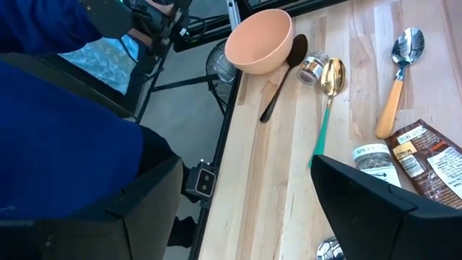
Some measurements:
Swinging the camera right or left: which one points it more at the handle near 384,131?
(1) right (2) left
(1)
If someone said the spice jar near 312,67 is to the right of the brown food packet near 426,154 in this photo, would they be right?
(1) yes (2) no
(2)
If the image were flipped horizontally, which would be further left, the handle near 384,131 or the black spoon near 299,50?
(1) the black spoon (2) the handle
(2)
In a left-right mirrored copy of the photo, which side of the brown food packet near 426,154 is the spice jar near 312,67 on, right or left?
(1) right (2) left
(1)
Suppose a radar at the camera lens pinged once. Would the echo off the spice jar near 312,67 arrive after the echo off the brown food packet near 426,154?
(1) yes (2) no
(1)
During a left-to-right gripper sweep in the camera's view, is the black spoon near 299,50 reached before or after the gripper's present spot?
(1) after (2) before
(1)
